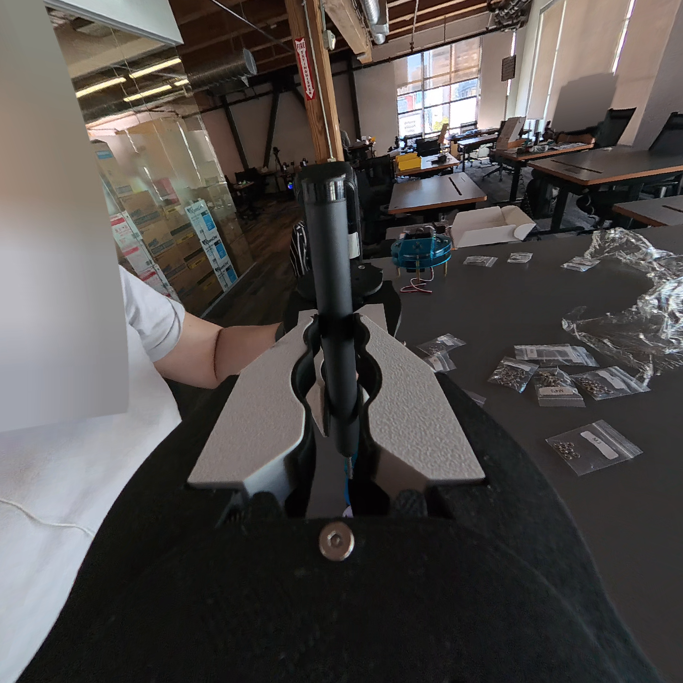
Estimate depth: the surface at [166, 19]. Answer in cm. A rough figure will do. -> About 280 cm.
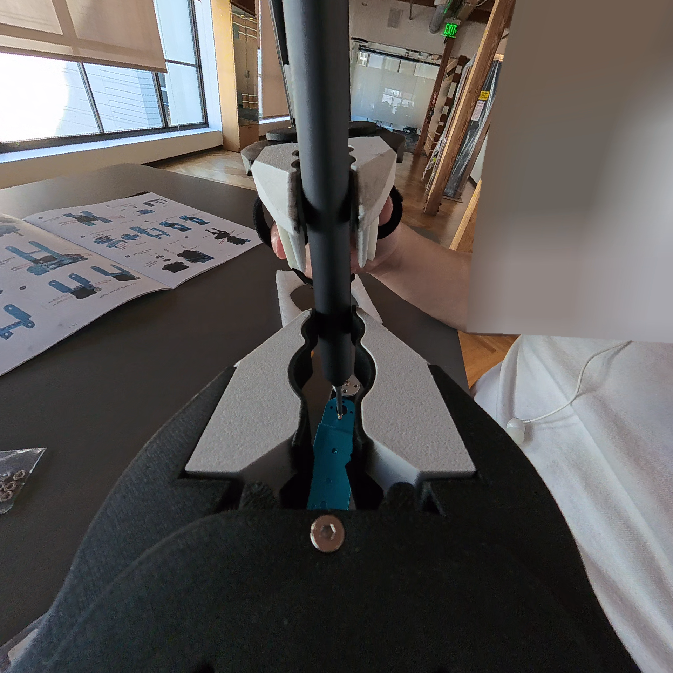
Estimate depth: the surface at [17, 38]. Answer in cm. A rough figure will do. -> About 251 cm.
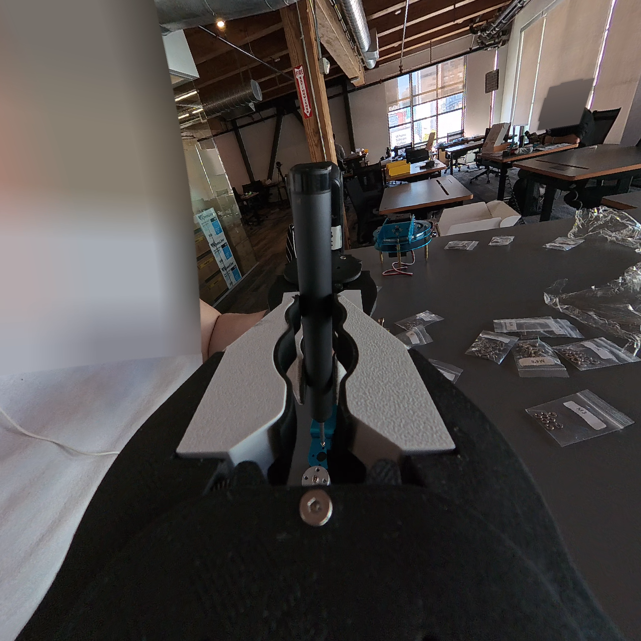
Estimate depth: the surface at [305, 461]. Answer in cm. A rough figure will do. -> About 26 cm.
